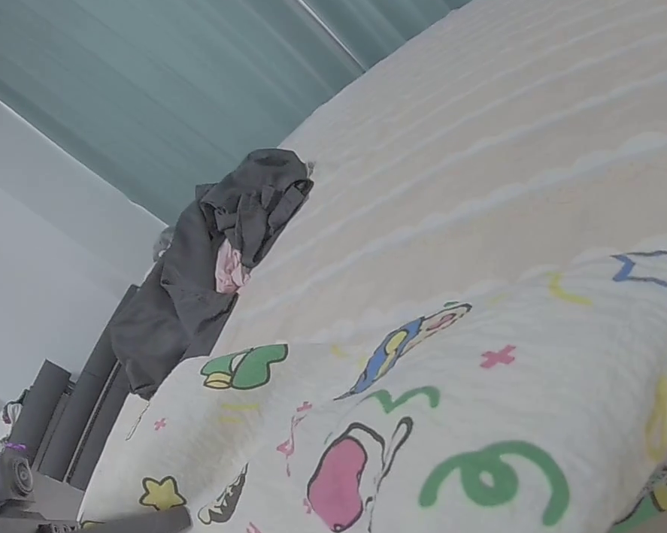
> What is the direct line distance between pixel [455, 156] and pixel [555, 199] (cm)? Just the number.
14.0
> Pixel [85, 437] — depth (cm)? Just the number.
187.2
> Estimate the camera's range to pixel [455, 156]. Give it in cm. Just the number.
32.2
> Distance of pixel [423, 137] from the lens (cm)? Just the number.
41.5
